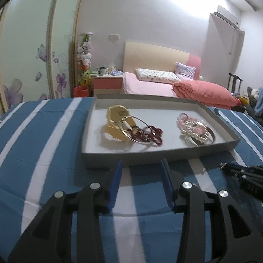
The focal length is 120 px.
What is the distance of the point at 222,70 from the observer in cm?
203.9

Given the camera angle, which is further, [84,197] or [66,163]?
[66,163]

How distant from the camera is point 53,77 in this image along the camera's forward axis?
1.193 meters

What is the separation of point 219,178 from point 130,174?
156 millimetres

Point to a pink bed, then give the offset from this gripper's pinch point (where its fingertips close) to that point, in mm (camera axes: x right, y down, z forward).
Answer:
[161,85], offset (404, -678, 1473)

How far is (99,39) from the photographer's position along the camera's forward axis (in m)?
1.609

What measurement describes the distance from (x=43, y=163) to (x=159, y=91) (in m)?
1.442

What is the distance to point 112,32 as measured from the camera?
155.7 cm

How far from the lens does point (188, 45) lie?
173.9 cm

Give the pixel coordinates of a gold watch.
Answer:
[117,121]

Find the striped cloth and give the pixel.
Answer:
(30, 141)

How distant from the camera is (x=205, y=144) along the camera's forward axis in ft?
0.737

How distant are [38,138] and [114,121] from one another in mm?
172

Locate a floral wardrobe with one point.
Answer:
[20,50]

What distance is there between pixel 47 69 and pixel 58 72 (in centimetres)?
28.0

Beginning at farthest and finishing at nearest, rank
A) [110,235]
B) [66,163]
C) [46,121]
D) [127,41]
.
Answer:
[127,41]
[46,121]
[66,163]
[110,235]

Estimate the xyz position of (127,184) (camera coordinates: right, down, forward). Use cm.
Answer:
(-0.6, 7.2, 15.9)

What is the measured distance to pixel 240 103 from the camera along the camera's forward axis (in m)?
1.573

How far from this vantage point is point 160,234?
0.337 ft

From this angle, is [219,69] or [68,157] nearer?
[68,157]

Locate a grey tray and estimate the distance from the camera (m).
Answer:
[153,156], 0.173 m

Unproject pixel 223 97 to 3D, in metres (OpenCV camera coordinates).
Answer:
(0.995, -0.377, 1.051)
